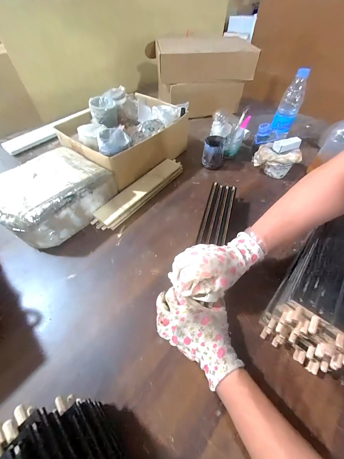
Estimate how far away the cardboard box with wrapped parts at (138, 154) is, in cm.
57.9
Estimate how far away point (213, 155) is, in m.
0.555
